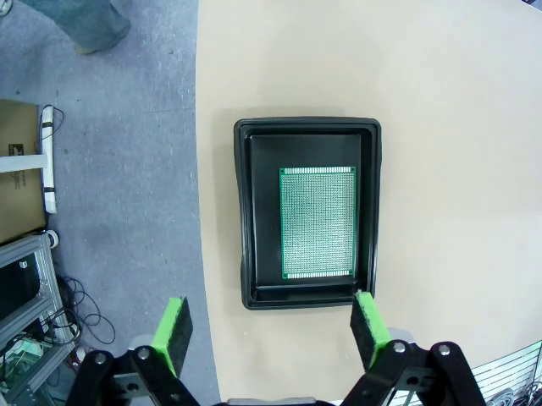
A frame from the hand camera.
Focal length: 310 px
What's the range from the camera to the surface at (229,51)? Approximately 285 mm.
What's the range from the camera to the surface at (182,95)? Approximately 1131 mm.
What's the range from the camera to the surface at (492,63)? Approximately 290 mm.
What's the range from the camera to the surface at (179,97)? Approximately 1132 mm.
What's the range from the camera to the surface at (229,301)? Approximately 331 mm.
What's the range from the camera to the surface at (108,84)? Approximately 1107 mm.
